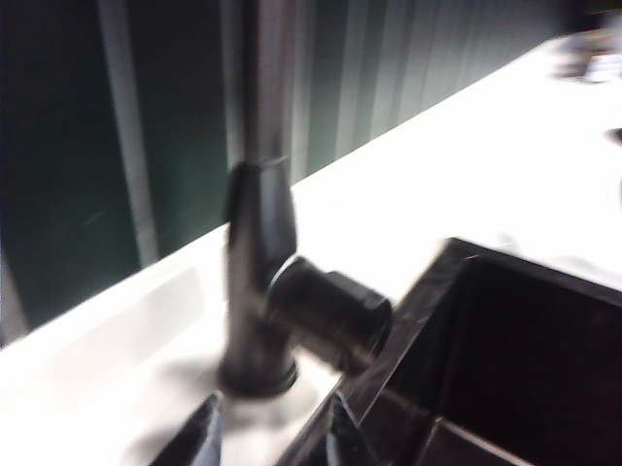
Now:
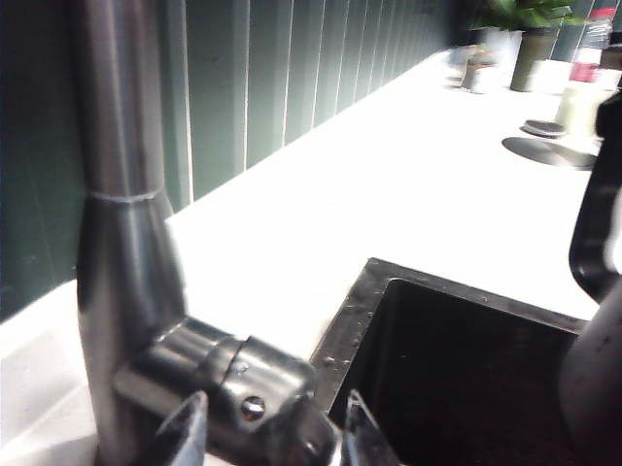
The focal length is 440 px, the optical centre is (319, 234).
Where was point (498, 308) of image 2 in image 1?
[575, 289]
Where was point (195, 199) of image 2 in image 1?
[301, 175]
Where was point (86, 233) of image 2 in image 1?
[236, 188]
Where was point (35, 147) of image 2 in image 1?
[193, 126]
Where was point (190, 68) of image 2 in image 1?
[306, 64]
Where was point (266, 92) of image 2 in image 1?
[368, 83]
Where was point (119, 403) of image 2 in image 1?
[246, 316]
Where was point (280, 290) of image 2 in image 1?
[367, 259]
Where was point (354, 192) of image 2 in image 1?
[444, 178]
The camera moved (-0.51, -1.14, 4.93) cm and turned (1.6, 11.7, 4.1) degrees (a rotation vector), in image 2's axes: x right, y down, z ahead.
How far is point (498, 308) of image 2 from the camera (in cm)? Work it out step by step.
Same point in image 1: (575, 289)
Lens distortion: small
With the camera's turn undone = (575, 289) rotated by (-1.6, -11.7, -4.1) degrees = (470, 282)
Parallax in x = 470 - 498 = -28 px
Pixels from centre = 470 - 319 = 151 px
Depth = (focal length * move right - pixels from centre * move ahead) / parallax = (440 * (-0.51) - 151 * 4.93) / (-28) = (-224.4 - 744.43) / (-28) = -968.83 / (-28) = 34.6 cm
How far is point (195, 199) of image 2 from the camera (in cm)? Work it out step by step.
Same point in image 1: (301, 175)
Lens distortion: small
With the camera's turn undone = (301, 175) rotated by (-1.6, -11.7, -4.1) degrees = (205, 191)
Parallax in x = 205 - 195 = 10 px
Pixels from centre = 205 - 319 = -114 px
Depth = (focal length * move right - pixels from centre * move ahead) / parallax = (440 * (-0.51) - (-114) * 4.93) / 10 = (-224.4 - (-562.02)) / 10 = 337.62 / 10 = 33.8 cm
